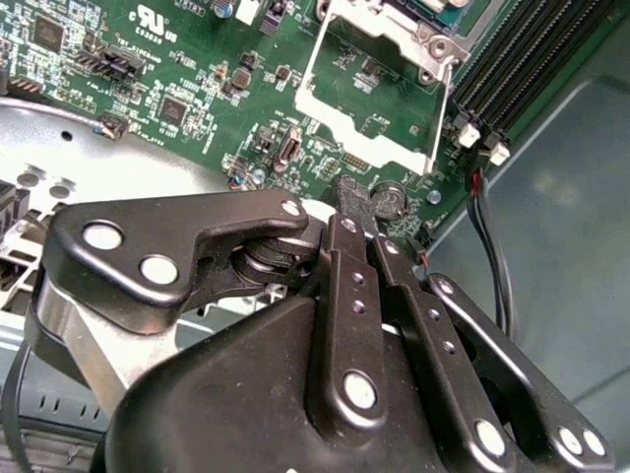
### Which is farther out, the spot at pixel (x=235, y=43) or the spot at pixel (x=85, y=303)?
The spot at pixel (x=235, y=43).

### What is the depth value of the spot at pixel (x=218, y=165)? Round it.
0.21 meters.

### Given the spot at pixel (x=527, y=245) and the spot at pixel (x=197, y=225), return the one farther from the camera.
The spot at pixel (x=527, y=245).

### what depth is the spot at pixel (x=610, y=165) at
Round it.
0.15 meters.

### From the camera, how far is the spot at pixel (x=170, y=335)? Round it.
0.07 meters.

